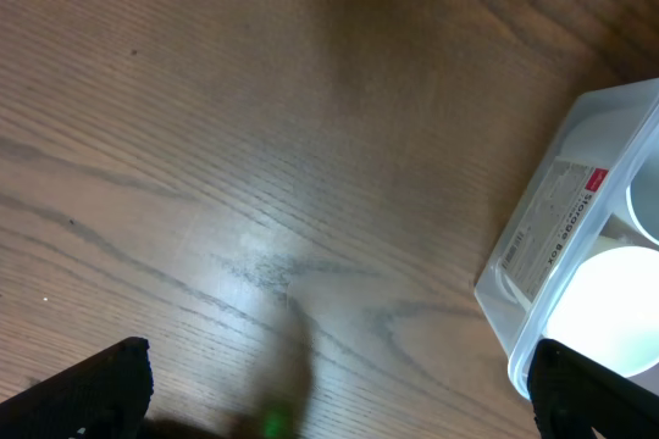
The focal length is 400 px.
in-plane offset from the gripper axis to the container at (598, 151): Right by 5.5 inches, up by 0.5 inches.
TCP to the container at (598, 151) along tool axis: 5.2 inches.
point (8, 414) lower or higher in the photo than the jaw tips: Lower.
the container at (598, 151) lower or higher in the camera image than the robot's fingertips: Higher.
